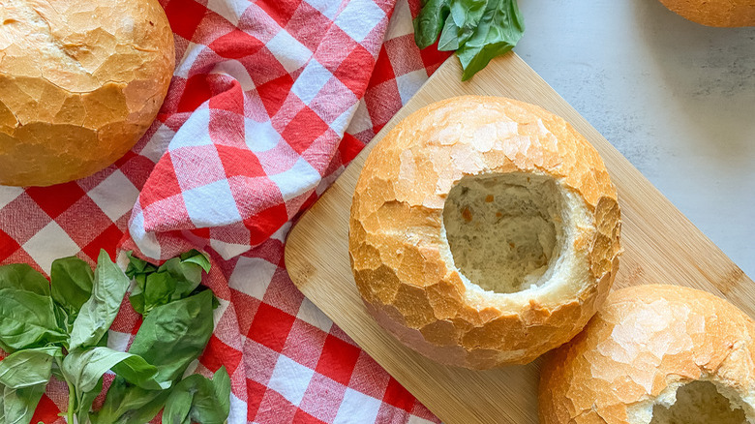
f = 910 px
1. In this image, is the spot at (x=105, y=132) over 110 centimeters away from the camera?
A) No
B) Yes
A
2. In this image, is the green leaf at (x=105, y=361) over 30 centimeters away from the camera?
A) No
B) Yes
B
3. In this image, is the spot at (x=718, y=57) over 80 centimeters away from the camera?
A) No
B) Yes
A
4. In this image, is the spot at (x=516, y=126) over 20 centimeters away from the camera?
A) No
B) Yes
B
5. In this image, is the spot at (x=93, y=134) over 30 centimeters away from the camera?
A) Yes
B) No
A
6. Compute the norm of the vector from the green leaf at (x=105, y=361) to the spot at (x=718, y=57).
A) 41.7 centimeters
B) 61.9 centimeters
A
